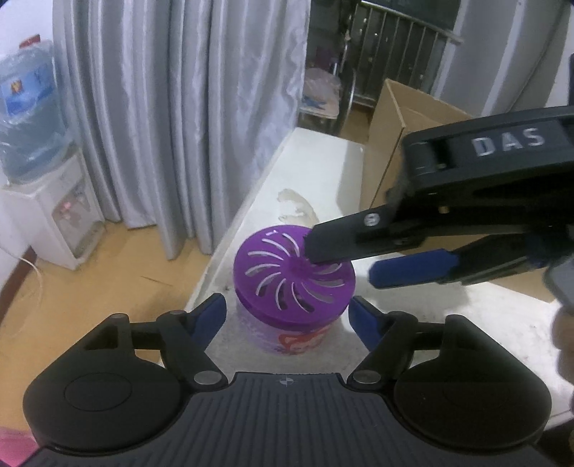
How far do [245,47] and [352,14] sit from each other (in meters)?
0.924

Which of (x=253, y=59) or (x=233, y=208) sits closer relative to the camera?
(x=253, y=59)

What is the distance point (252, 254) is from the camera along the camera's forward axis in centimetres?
12.0

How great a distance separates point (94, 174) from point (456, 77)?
8.102 feet

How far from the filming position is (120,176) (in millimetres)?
657

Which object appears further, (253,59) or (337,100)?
(337,100)

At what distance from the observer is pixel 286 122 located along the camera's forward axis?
0.647 m

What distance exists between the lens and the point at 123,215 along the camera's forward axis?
2.545 feet

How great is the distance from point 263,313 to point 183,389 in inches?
2.04

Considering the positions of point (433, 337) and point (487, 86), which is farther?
point (487, 86)

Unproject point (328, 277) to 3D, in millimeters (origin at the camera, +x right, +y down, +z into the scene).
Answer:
(17, 20, 117)

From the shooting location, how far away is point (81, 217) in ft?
2.255

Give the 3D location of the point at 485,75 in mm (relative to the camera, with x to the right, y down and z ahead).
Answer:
(1340, -1076, 1210)

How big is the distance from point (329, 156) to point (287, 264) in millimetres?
192

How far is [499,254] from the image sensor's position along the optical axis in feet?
0.272

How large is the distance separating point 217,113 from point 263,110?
0.513 ft

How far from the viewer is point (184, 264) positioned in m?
0.810

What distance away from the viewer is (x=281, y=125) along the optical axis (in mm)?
649

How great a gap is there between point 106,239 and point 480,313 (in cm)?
106.1

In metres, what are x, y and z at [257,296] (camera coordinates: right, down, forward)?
(-0.014, 0.026, 0.107)

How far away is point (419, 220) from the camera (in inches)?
3.34

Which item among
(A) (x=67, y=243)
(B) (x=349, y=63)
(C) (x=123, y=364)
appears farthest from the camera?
(B) (x=349, y=63)

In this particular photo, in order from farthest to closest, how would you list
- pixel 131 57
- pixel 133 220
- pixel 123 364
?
1. pixel 133 220
2. pixel 131 57
3. pixel 123 364
